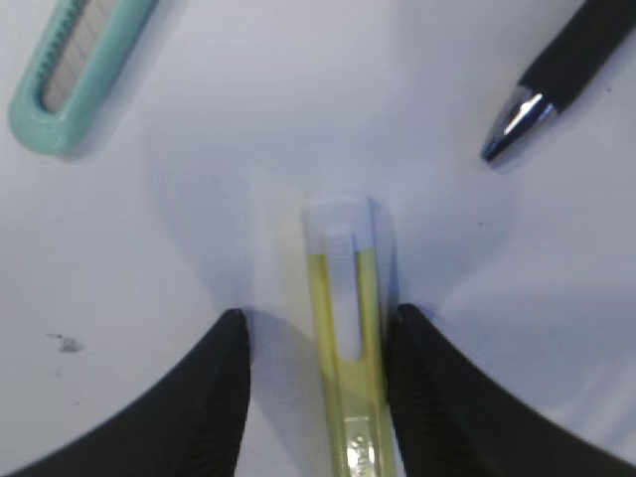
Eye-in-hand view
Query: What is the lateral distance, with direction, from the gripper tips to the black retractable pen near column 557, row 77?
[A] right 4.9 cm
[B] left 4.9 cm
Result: A
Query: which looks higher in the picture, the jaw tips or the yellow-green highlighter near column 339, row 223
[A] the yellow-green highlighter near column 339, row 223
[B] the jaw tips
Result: A
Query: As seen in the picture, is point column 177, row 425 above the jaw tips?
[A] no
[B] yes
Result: A
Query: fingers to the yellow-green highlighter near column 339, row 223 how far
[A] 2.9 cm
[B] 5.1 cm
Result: A
